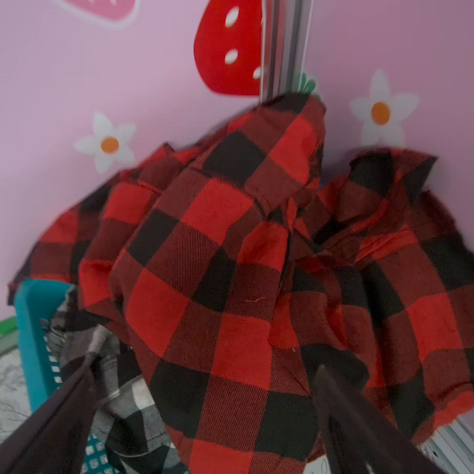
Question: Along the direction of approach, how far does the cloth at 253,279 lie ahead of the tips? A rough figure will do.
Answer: 0.10 m in the pointing direction.

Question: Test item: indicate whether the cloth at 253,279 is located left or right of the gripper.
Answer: Right.

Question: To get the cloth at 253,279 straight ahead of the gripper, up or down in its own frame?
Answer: You'd move down.

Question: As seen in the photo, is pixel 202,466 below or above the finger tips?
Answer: Pixel 202,466 appears below the finger tips in the photo.

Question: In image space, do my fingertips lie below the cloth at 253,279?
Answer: Yes.

